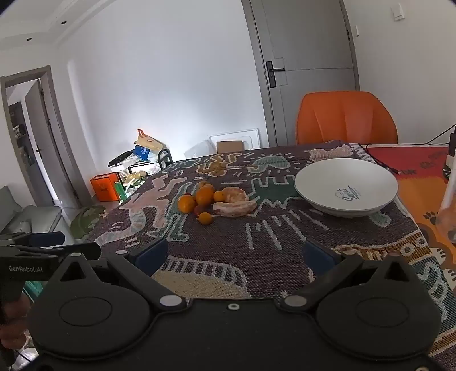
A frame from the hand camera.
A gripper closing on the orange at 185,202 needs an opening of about 0.039m.
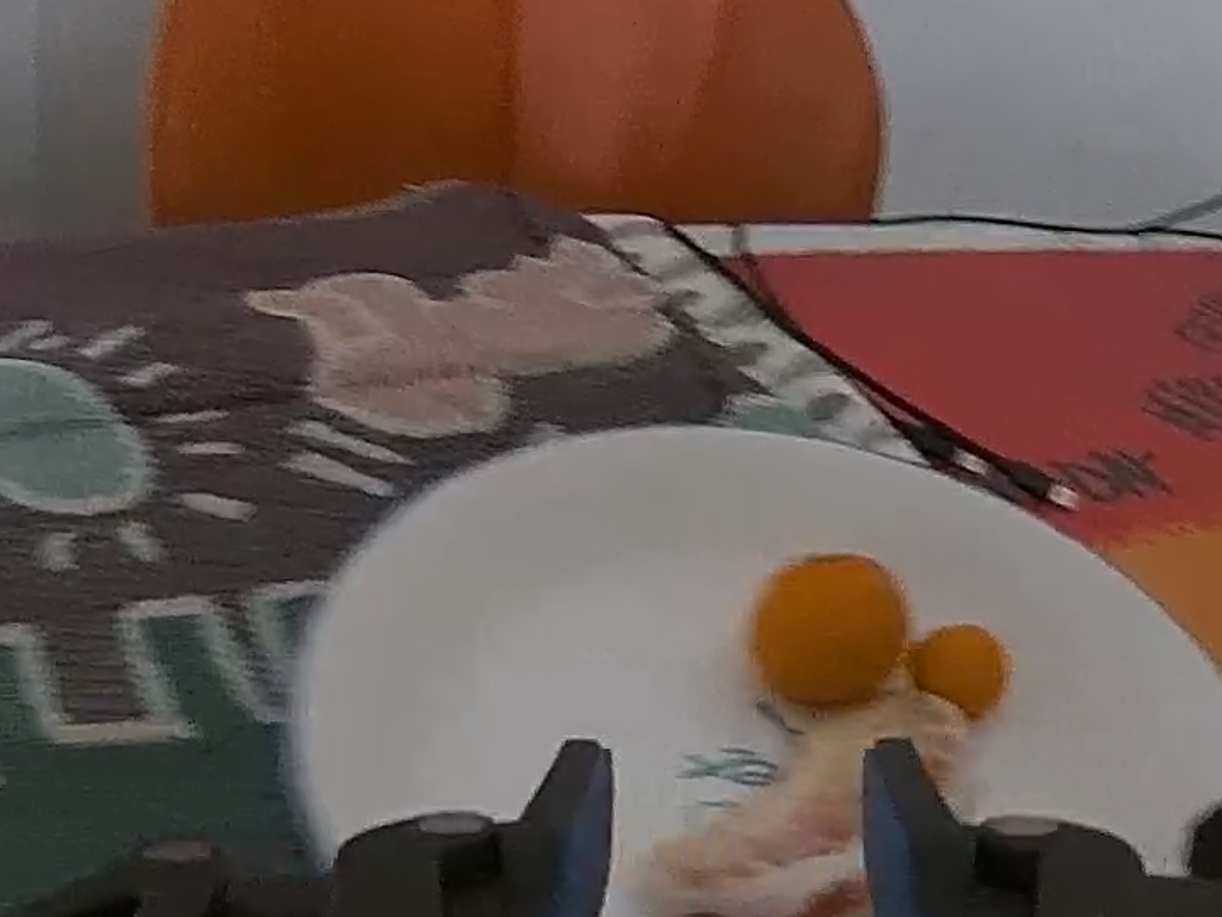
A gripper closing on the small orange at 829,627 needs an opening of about 0.037m.
